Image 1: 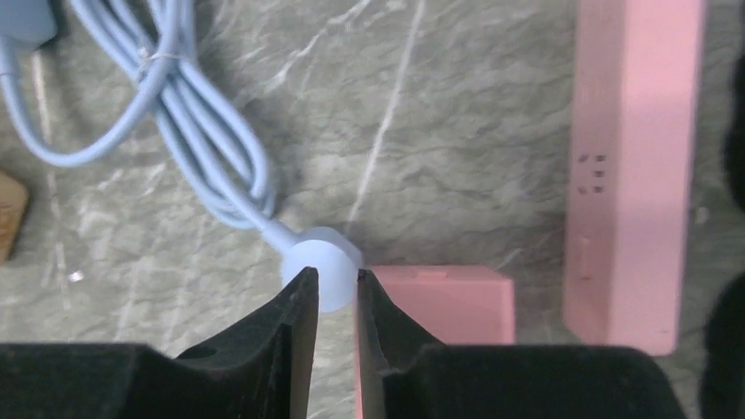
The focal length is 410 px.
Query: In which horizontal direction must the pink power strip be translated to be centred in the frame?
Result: left
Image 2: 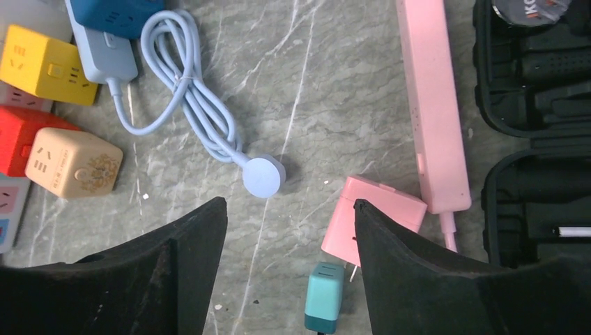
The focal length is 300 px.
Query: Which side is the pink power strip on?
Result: right
